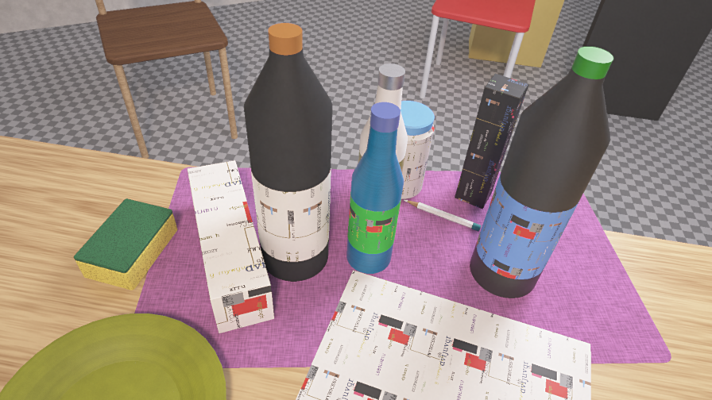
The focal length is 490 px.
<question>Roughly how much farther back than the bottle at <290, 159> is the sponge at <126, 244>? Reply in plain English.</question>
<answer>It's 115 mm deeper.</answer>
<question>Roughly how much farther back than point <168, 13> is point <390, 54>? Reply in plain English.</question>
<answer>It's 824 mm deeper.</answer>
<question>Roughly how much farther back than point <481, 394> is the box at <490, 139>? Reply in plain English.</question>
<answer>It's 127 mm deeper.</answer>
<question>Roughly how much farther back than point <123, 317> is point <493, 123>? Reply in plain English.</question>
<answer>It's 94 mm deeper.</answer>
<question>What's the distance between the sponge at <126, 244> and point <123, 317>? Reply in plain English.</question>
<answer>Around 95 mm, point to point.</answer>
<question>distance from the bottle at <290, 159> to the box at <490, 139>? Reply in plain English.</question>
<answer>I'd say 302 mm.</answer>
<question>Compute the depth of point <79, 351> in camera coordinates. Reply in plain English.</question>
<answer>Its depth is about 522 mm.</answer>
